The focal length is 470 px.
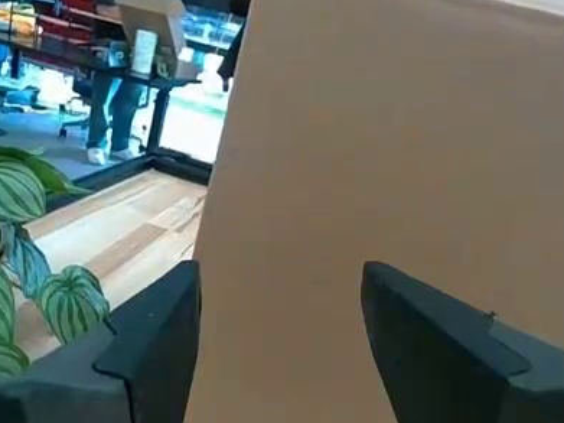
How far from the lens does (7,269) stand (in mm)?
303

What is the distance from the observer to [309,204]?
18.7 centimetres

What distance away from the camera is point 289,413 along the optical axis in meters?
0.207

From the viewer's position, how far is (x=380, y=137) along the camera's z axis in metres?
0.182

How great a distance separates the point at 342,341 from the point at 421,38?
12.2cm

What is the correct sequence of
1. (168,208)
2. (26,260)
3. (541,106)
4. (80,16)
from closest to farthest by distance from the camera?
(541,106)
(26,260)
(168,208)
(80,16)

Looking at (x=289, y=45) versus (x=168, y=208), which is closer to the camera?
(x=289, y=45)

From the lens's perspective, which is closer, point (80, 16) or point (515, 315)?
point (515, 315)

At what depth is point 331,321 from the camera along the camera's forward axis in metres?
0.196

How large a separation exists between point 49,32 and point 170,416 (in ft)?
13.097

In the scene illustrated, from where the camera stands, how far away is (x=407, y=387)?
0.086 meters

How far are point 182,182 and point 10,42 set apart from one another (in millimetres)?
3342

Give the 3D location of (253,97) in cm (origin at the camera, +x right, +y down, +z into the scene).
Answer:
(-1.2, -4.5, 18.2)

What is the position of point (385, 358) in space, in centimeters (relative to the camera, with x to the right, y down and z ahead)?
(2.0, 2.9, 9.5)

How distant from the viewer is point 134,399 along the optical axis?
5.9cm

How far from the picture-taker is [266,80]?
0.181m

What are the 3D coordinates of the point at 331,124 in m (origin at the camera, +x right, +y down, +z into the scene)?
(0.018, -0.033, 0.182)

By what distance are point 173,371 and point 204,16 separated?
3764mm

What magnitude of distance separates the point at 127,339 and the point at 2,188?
0.993ft

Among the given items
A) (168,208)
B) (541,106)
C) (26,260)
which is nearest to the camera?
(541,106)

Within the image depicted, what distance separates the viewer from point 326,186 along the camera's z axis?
0.609 feet

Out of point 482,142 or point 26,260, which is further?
point 26,260

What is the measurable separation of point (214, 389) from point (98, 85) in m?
3.599
